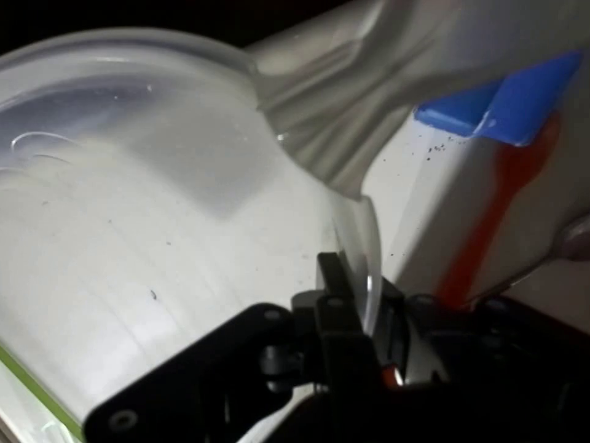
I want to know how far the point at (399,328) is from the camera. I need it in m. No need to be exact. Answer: 0.12 m
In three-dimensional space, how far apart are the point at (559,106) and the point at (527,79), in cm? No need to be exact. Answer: 8 cm
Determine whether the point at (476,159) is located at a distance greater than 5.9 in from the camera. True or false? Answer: true
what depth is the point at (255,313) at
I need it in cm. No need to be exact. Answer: 12 cm
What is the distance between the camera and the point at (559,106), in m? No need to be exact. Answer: 0.29 m
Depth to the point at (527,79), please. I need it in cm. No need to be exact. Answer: 24 cm
